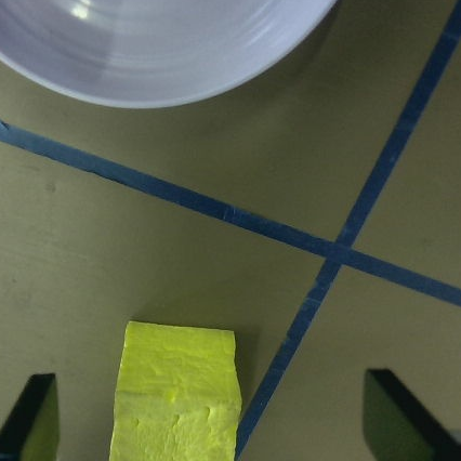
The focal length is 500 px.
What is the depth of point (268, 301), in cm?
28.3
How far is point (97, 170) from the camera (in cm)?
26.2
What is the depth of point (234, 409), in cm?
23.3
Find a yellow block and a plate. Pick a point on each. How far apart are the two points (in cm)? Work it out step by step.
Yellow block: at (178, 404), depth ≈ 23.4 cm
Plate: at (175, 27), depth ≈ 23.6 cm
Difference across the image ≈ 17.7 cm
Depth difference = 23.6 − 23.4 = 0.2 cm
Total distance = √(difference across the image² + depth difference²) = √(17.7² + 0.2²) = 17.7 cm
